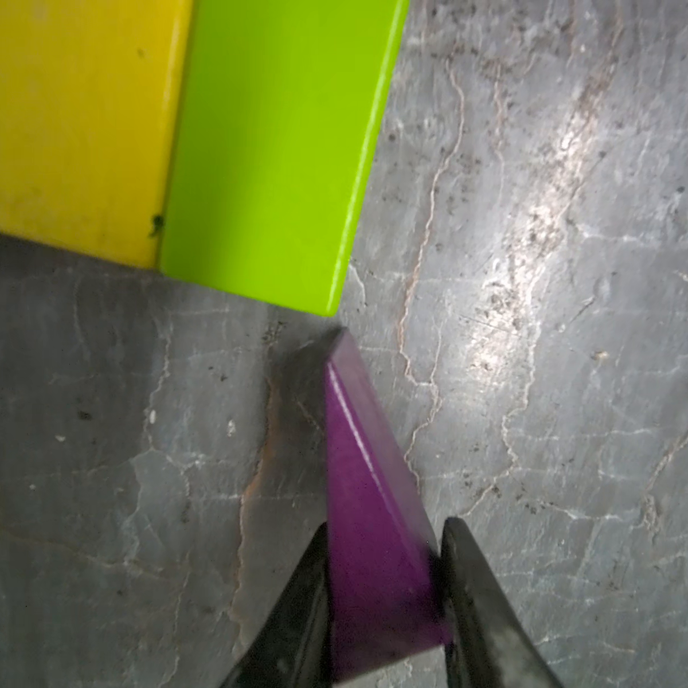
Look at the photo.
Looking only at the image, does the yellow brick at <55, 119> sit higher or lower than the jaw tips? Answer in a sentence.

The yellow brick at <55, 119> is higher in the image.

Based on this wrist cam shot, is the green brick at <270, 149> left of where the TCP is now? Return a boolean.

True

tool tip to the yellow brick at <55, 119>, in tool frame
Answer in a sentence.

The move that takes the tool tip to the yellow brick at <55, 119>, in its own frame, is 0.047 m left, 0.088 m up and 0.002 m back.

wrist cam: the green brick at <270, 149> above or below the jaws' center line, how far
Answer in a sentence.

Relative to where the jaws point in the wrist view, the green brick at <270, 149> is 0.084 m up.

